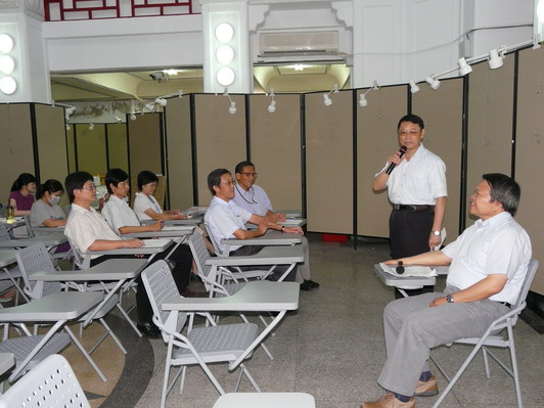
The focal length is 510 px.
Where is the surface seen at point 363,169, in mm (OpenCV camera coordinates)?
(1219, -462, 6769)

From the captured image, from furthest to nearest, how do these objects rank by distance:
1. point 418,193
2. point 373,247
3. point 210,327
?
point 373,247 > point 418,193 > point 210,327

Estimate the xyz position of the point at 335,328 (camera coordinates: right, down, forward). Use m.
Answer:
(0.49, 0.96, 3.89)

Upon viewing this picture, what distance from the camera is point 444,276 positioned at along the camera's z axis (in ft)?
17.5

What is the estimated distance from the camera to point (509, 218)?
8.27ft

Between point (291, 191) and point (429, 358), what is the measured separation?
4.26 m

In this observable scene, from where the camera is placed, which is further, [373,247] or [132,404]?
[373,247]

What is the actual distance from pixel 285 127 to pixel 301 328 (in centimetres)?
386

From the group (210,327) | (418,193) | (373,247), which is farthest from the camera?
(373,247)

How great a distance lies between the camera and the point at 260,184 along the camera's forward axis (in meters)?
7.28

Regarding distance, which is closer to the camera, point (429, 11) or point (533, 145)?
point (533, 145)

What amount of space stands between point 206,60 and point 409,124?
521cm

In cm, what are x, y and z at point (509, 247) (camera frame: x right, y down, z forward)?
(111, 21, 238)

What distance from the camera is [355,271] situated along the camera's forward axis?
18.7 feet

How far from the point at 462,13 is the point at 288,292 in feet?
19.8

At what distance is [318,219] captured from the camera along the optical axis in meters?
7.20

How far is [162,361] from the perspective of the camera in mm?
3312

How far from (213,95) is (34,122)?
294 cm

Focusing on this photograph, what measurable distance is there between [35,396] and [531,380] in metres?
2.71

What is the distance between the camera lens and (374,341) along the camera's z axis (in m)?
3.63

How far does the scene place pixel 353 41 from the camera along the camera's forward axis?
7.98 meters

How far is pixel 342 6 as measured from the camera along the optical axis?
7937mm

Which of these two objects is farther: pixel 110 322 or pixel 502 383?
pixel 110 322
